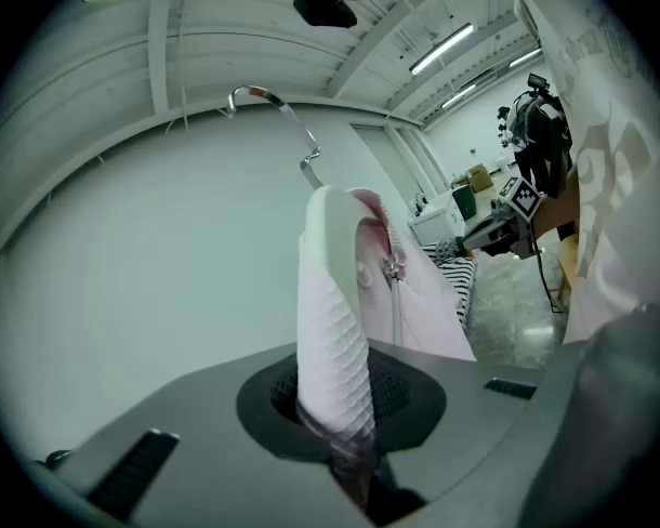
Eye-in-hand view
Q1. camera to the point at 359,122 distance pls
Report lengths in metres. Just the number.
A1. 2.09

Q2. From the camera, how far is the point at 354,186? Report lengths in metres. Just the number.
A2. 1.51

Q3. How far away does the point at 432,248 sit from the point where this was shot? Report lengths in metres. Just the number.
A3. 1.43

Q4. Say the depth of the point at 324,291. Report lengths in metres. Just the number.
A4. 0.09

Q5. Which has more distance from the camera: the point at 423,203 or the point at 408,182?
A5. point at 408,182

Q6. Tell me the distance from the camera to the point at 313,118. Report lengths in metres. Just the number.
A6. 1.44

